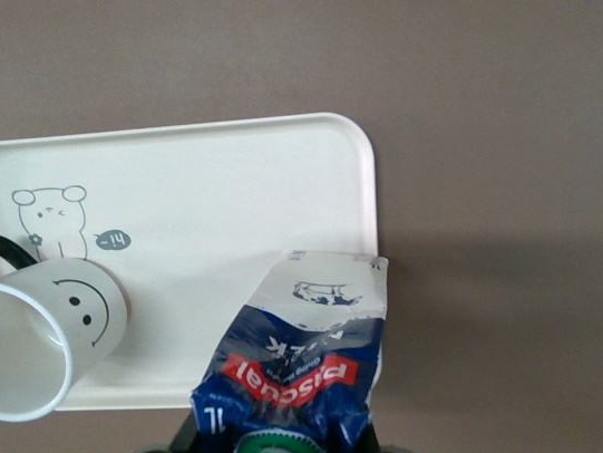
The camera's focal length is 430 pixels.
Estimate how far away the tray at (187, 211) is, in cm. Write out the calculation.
Physical span ~ 22.4 cm
Opposite edges: (163, 128), (187, 406)
Apparent span = sqrt((187 - 163)**2 + (406 - 128)**2) = 279 px
Depth = focal length * physical span / apparent span = 430 * 22.4 / 279 = 34.5 cm
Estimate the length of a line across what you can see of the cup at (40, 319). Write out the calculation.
Physical span ~ 10.5 cm
Opposite edges: (40, 262), (40, 416)
Apparent span = 416 - 262 = 154 px
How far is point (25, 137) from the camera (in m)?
0.320
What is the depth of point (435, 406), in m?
0.355
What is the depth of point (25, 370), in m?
0.304
